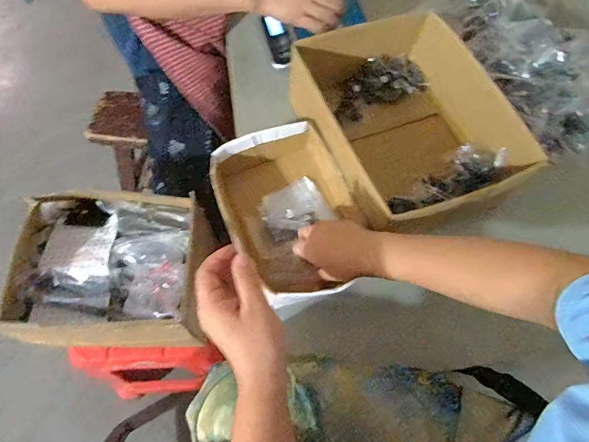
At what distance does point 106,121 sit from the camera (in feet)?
3.55

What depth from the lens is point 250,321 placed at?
34.5cm

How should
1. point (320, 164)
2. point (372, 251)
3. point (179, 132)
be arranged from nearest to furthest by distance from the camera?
point (372, 251) < point (320, 164) < point (179, 132)

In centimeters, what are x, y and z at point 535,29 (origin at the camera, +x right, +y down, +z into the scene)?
(43.4, -34.4, 73.0)

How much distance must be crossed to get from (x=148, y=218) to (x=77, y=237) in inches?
6.16

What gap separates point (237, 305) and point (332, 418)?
0.667 feet

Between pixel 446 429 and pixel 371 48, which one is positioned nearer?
pixel 446 429

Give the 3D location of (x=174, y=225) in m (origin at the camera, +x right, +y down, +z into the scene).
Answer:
(-0.228, 0.008, 0.773)

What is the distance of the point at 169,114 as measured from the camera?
0.87m

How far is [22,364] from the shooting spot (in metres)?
1.96

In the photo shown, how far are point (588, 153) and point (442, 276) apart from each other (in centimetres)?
46.8

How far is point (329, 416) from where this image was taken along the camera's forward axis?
0.46 m

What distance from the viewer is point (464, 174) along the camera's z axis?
62.9cm

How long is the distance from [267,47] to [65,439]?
1954mm

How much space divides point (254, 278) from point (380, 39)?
53.5 centimetres

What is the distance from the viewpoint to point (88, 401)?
202.0 centimetres

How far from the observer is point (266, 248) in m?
0.60

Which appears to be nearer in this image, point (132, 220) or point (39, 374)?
point (132, 220)

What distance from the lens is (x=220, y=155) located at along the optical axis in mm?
600

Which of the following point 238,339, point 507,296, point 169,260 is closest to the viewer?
point 238,339

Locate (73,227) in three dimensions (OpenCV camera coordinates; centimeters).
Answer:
(-44.5, 1.2, 81.8)

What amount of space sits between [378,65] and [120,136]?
73.5 centimetres
